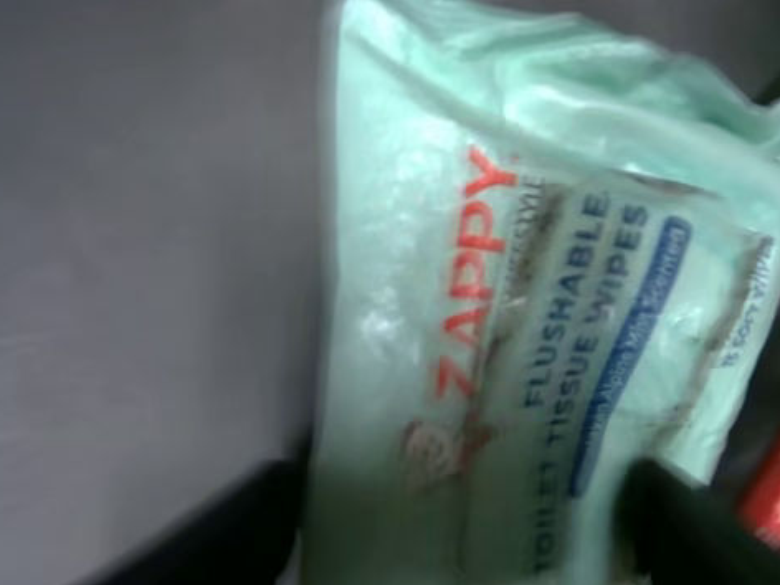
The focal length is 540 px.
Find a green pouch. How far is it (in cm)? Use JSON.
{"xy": [574, 187], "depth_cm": 8.1}
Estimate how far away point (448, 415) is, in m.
0.09
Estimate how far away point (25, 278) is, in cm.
8.2
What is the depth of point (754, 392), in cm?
10.4
